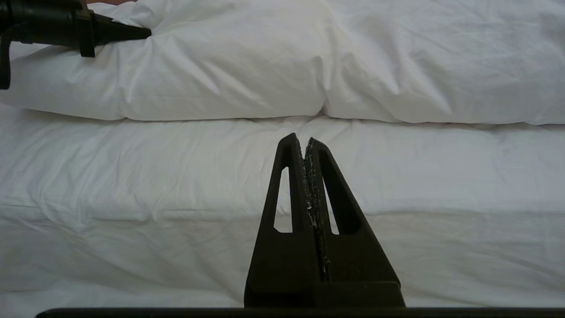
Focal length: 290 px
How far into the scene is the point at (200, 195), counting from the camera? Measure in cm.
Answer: 36.5 centimetres
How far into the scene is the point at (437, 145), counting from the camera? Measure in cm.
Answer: 39.9 centimetres
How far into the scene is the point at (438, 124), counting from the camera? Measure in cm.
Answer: 43.0 centimetres
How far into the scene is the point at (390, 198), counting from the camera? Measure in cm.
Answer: 35.9 centimetres
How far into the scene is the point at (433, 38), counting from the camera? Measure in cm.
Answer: 35.5 centimetres
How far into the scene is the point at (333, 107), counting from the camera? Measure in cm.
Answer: 40.4 centimetres
